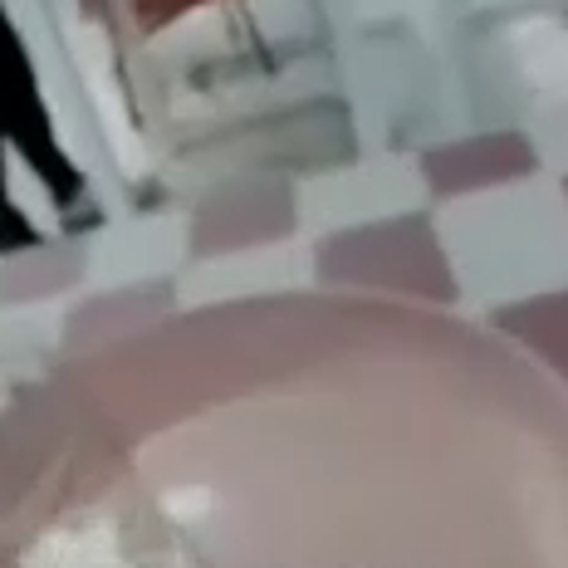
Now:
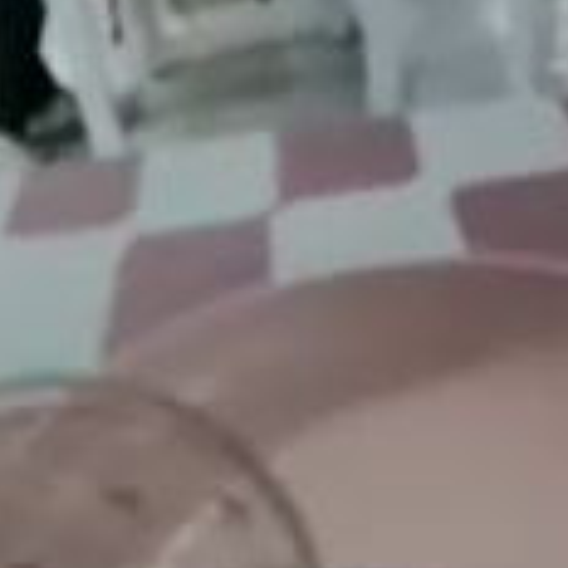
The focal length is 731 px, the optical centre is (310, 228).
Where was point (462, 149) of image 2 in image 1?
[333, 203]
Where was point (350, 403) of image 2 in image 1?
[206, 406]
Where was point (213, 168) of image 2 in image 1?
[143, 239]
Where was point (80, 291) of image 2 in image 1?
[39, 351]
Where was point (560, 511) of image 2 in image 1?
[344, 472]
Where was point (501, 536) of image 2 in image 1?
[299, 491]
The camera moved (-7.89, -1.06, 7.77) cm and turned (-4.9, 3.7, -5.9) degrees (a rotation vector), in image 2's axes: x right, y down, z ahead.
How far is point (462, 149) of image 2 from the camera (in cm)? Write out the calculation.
Same point in image 1: (333, 203)
Lens distortion: small
Corrected for the turn = (333, 203) rotated by (4.9, -3.7, 5.9) degrees = (292, 140)
Parallax in x = 292 - 462 = -170 px
Pixels from centre = 292 - 310 = -18 px
Depth = (focal length * move right - pixels from centre * move ahead) / parallax = (731 * (-7.89) - (-18) * 7.77) / (-170) = (-5767.59 - (-139.86)) / (-170) = -5627.73 / (-170) = 33.1 cm
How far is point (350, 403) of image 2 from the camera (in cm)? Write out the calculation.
Same point in image 1: (206, 406)
Lens distortion: small
Corrected for the turn = (206, 406) rotated by (4.9, -3.7, 5.9) degrees = (145, 329)
Parallax in x = 145 - 350 = -205 px
Pixels from centre = 145 - 310 = -165 px
Depth = (focal length * move right - pixels from centre * move ahead) / parallax = (731 * (-7.89) - (-165) * 7.77) / (-205) = (-5767.59 - (-1282.05)) / (-205) = -4485.54 / (-205) = 21.9 cm
